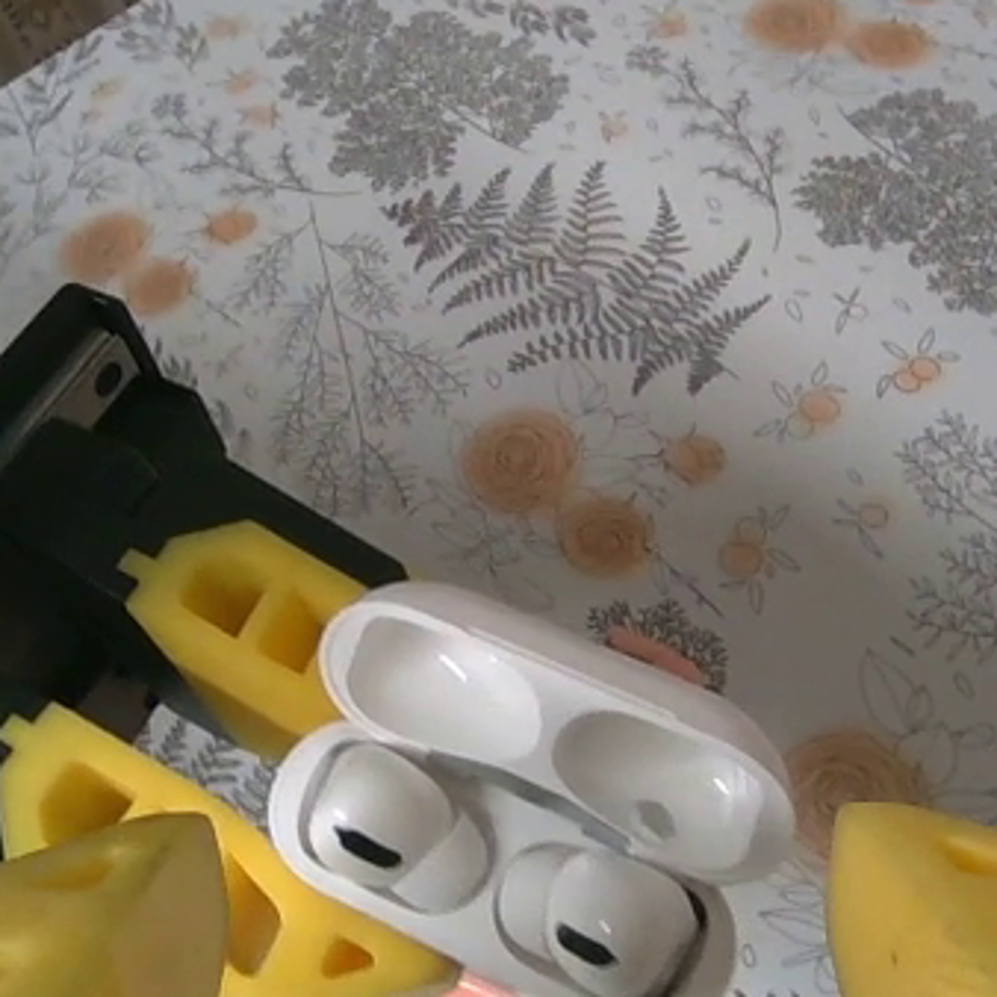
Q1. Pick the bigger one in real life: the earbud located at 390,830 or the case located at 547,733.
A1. The case.

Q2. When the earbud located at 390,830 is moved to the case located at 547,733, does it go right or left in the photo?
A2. Right.

